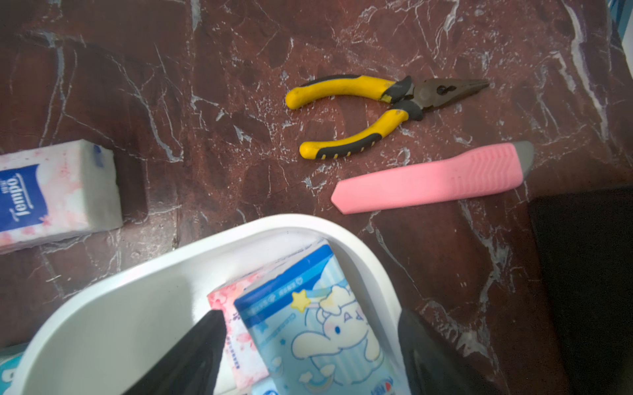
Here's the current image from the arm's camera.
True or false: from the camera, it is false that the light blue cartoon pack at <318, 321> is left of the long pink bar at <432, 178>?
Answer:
False.
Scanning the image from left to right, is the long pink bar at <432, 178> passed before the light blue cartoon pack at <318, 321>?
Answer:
No.
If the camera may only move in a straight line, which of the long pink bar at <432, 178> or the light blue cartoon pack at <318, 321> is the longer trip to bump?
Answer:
The long pink bar.
